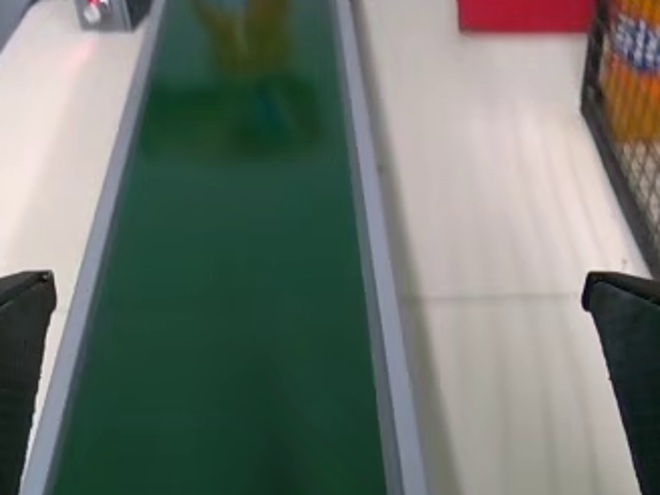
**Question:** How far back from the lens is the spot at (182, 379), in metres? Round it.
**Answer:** 0.21

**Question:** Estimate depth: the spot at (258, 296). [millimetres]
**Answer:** 236

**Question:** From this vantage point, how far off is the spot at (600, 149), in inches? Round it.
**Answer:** 16

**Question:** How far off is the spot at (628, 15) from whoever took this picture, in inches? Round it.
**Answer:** 15

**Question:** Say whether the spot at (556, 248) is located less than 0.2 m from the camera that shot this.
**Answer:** no

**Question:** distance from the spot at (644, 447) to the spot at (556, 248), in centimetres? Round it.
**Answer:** 27

